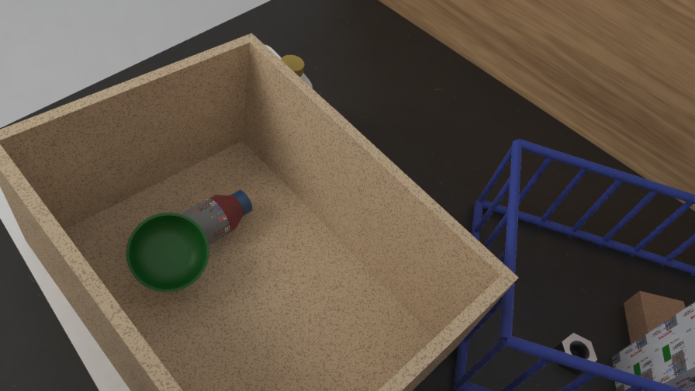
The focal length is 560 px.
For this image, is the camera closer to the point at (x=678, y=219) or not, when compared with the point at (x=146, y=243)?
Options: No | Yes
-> No
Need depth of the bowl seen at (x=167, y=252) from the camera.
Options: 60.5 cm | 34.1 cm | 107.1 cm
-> 60.5 cm
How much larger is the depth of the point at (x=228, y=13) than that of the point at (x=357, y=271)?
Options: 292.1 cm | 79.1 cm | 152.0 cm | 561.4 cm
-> 152.0 cm
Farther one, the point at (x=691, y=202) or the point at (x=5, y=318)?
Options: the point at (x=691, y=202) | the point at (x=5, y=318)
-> the point at (x=691, y=202)
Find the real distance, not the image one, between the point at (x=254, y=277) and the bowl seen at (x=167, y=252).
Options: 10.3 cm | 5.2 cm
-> 10.3 cm
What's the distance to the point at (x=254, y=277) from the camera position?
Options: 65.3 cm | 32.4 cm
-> 65.3 cm
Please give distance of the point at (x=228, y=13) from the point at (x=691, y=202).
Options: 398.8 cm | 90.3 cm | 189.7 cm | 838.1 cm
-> 189.7 cm
